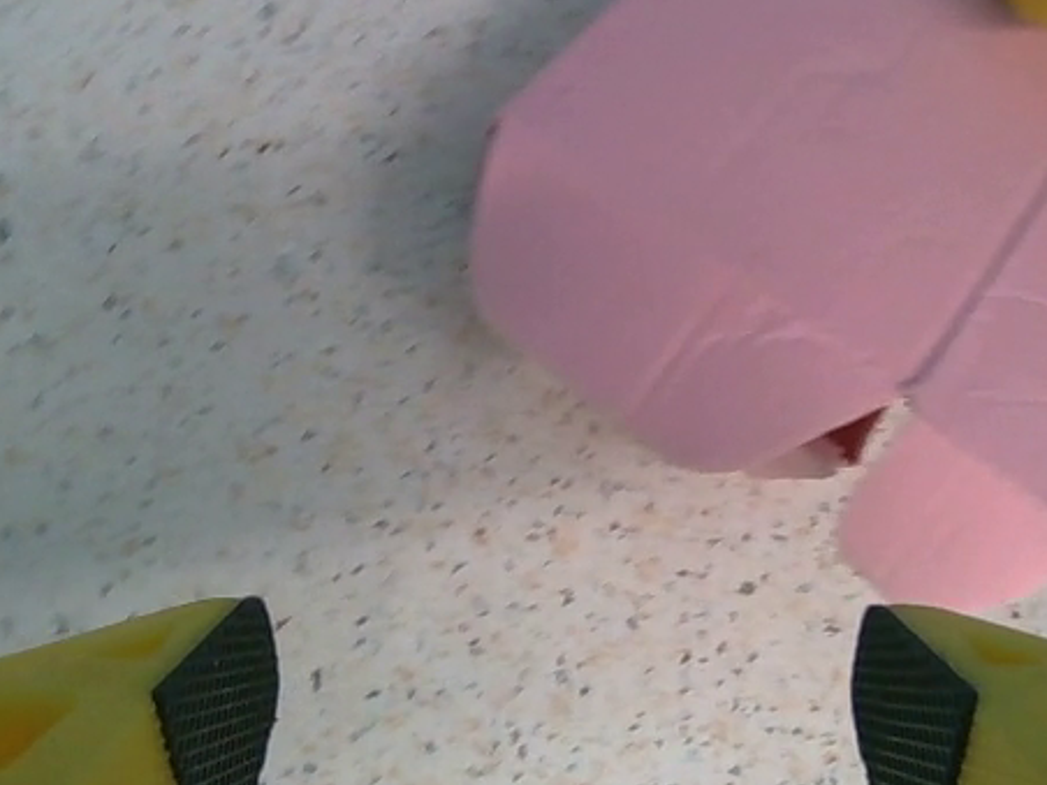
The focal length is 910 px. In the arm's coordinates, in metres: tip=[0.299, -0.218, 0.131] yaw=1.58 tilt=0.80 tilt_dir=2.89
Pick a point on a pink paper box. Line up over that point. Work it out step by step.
Pink paper box: at (807, 193)
Where the gripper would land: (429, 616)
Offset right in the picture: about 0.067 m
Offset up in the picture: about 0.084 m
Picture right, in the arm's axes = (cos(yaw), sin(yaw)) = (cos(1.58), sin(1.58)) = (-0.009, 1.000)
Picture up, in the arm's axes = (-sin(yaw), cos(yaw)) = (-1.000, -0.009)
Move = offset right * picture right + offset up * picture up = 0.067 * (-0.009, 1.000) + 0.084 * (-1.000, -0.009) = (-0.085, 0.066) m
Goal = tip + move = (0.299, -0.218) + (-0.085, 0.066) = (0.214, -0.152) m
Distance to move = sqrt((-0.085)^2 + 0.066^2) = 0.108 m
Already lined up (within 0.02 m)? 0.108 >= 0.02, so no
